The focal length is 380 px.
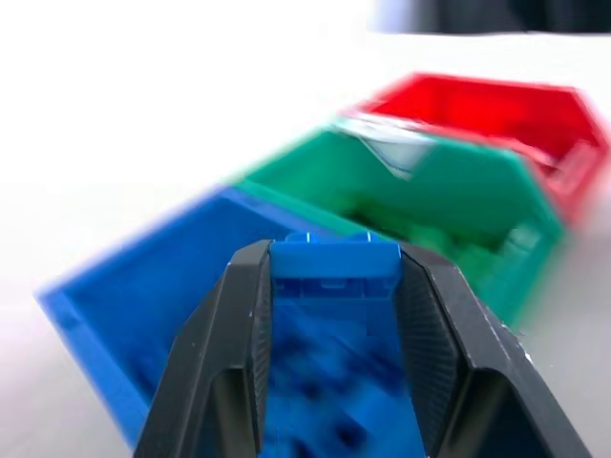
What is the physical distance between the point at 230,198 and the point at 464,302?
6.84 inches

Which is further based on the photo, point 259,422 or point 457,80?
point 457,80

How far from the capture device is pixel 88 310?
19.0 cm

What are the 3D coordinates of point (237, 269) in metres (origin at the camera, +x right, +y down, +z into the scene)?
(-0.014, 0.008, 0.077)

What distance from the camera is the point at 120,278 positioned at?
19.8cm

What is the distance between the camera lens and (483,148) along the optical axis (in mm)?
230

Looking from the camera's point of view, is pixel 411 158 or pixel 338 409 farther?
pixel 411 158

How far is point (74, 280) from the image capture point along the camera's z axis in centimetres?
18.8

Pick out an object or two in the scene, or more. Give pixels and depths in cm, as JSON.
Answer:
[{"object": "small blue block", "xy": [333, 270], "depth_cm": 8.7}]

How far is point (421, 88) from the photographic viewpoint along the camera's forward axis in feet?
1.18

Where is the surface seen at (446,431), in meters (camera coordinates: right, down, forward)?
(0.023, 0.034, 0.062)

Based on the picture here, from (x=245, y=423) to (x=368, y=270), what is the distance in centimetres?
4.1

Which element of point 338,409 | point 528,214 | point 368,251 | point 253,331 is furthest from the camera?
point 528,214

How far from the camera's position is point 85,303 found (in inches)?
7.45

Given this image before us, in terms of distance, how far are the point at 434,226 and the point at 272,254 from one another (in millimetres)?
213

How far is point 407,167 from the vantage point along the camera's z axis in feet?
0.88

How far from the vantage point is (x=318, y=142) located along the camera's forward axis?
0.28 metres
